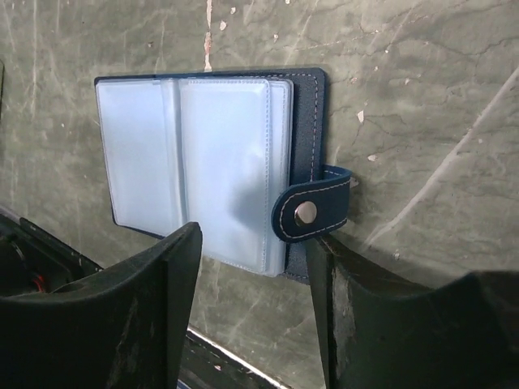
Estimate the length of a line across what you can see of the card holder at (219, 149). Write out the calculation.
True size ≈ 10.1 cm
Opposite edges: (220, 72), (227, 263)
Size in the image = sqrt((227 - 220)^2 + (263 - 72)^2) = 191 px
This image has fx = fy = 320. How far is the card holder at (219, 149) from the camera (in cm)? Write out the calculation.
Distance = focal length * true size / size in the image = 320 * 10.1 / 191 = 16.9 cm
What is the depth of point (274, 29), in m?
0.141
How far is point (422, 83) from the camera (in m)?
0.116
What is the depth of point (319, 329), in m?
0.115
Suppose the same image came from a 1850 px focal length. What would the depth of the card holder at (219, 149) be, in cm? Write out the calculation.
Distance = focal length * true size / size in the image = 1850 * 10.1 / 191 = 97.8 cm
